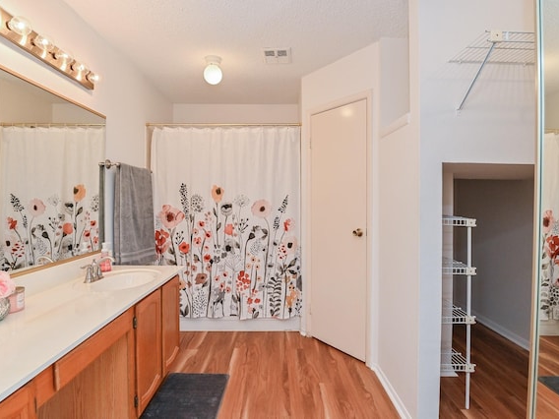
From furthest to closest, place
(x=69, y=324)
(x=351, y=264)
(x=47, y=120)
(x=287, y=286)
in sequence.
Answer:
(x=287, y=286)
(x=351, y=264)
(x=47, y=120)
(x=69, y=324)

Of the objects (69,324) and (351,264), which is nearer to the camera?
(69,324)

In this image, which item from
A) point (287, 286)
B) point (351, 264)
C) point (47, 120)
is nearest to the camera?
point (47, 120)

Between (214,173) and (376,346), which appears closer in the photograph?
(376,346)

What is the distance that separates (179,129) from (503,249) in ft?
10.7

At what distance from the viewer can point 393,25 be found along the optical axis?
6.49ft

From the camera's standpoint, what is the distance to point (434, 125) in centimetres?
153

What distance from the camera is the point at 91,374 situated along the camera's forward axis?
1.44 m

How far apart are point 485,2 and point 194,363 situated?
3.03 m

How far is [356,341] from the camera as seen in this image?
2.35m

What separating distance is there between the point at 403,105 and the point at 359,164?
544 millimetres

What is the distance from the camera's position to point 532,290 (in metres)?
1.10

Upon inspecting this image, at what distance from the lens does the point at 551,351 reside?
1.02 metres

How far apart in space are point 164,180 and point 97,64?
1111mm

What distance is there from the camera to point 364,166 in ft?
7.52

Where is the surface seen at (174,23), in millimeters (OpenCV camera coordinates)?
(-706, -1258, 1933)

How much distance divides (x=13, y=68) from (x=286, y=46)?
169cm

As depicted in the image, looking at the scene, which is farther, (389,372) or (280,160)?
(280,160)

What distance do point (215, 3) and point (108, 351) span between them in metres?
2.06

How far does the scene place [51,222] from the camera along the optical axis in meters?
1.65

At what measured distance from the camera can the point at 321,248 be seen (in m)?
2.63

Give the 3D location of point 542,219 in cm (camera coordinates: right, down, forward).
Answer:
(99, 4, 107)

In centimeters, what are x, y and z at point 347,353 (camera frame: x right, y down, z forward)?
(58, 121, 241)
